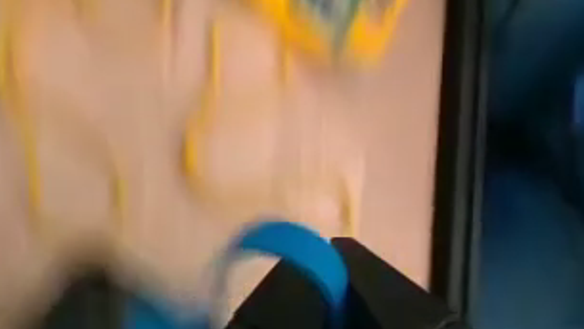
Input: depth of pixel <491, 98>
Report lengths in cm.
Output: 33.8
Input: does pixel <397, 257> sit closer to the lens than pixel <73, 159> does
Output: nope
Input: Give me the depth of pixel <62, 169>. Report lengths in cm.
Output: 20.6
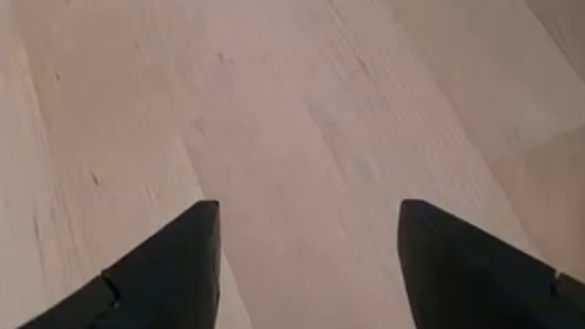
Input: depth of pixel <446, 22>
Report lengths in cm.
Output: 22.4
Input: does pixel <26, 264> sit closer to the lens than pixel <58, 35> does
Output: yep
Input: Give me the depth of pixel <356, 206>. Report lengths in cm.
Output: 19.9
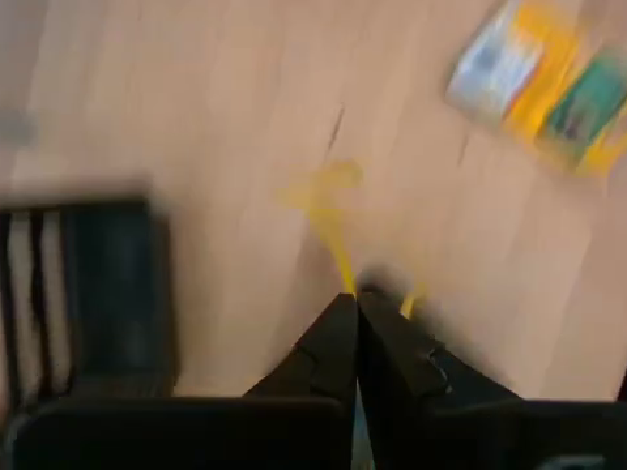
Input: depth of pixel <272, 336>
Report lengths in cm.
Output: 31.0
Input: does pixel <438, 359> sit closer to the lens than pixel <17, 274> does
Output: yep
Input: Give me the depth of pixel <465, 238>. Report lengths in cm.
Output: 29.1
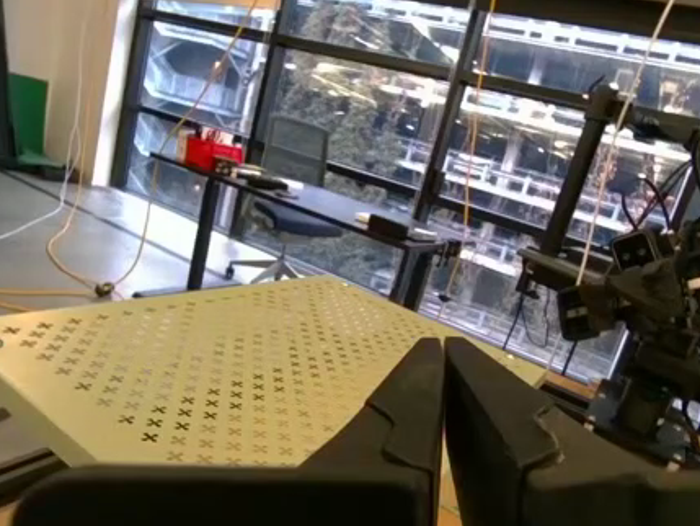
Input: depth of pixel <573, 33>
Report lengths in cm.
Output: 310.5
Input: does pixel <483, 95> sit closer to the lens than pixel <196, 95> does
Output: yep
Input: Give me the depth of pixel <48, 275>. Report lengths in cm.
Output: 291.6
